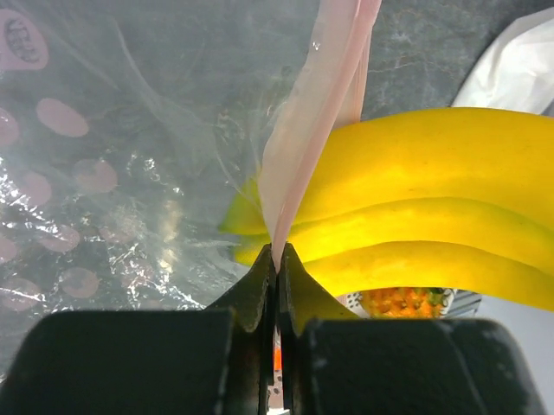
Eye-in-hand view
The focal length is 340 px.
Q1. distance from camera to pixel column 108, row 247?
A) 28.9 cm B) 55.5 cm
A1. A

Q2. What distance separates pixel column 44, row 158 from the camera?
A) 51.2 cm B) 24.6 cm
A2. B

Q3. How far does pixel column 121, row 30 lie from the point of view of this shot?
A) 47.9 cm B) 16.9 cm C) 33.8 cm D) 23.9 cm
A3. D

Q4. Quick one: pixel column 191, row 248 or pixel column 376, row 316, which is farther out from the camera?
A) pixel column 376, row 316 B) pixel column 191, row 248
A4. A

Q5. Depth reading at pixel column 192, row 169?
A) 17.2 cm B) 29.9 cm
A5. B

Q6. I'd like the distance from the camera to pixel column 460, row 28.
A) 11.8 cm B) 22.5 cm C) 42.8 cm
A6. C

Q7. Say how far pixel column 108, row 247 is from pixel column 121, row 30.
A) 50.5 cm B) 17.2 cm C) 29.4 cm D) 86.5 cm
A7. B

